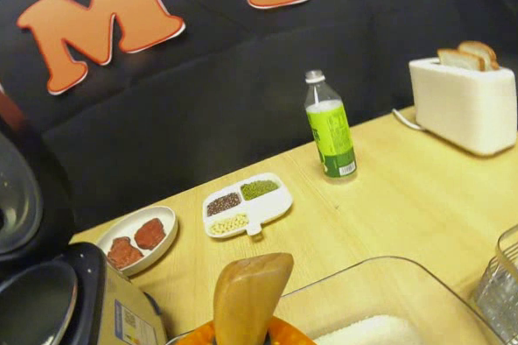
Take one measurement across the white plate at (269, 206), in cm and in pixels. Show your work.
Real size ≈ 16.7 cm
Opposite edges: (203, 224), (289, 191)
Size in pixels = √((289 - 203)² + (224 - 191)²) = 92 px
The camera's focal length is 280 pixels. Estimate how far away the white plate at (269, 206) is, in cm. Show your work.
Depth = focal length · real size / size in pixels = 280 · 16.7 / 92 = 50.8 cm
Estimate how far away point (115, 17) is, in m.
0.48
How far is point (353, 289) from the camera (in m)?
0.27
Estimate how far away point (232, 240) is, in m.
0.45
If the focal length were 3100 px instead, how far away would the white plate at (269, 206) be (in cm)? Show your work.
Depth = focal length · real size / size in pixels = 3100 · 16.7 / 92 = 562.7 cm
